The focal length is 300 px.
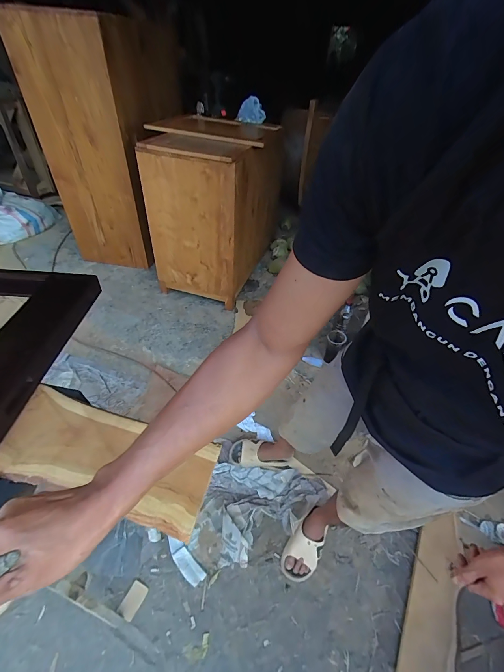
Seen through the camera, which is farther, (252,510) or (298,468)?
(298,468)

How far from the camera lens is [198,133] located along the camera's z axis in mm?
1519

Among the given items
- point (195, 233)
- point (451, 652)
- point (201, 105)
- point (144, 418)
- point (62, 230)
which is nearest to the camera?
point (451, 652)

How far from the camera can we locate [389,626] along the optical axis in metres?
0.939

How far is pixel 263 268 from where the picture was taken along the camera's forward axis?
6.941ft

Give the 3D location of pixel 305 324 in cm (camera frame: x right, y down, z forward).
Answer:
(6.0, -1.3, 33.9)

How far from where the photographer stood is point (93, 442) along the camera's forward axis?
1.738 feet

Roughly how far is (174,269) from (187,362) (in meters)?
0.554

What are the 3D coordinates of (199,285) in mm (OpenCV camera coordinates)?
(-308, -299, 1763)

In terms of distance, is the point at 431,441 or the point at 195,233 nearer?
the point at 431,441

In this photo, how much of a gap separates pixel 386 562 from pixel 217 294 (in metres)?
1.400

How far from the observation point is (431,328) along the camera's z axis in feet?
0.953

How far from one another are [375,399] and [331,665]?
94.2cm

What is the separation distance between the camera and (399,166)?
0.206 m

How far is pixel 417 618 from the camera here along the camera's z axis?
951 millimetres

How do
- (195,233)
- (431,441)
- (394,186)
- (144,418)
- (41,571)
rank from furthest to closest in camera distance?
(195,233), (144,418), (431,441), (41,571), (394,186)

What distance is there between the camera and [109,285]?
1856 mm

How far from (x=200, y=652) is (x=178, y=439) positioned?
3.212ft

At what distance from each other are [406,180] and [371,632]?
4.193 feet

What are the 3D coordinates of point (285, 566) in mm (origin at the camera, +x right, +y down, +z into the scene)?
(114, 785, 1028)

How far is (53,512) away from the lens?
0.925ft

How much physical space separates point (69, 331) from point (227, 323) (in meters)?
1.014
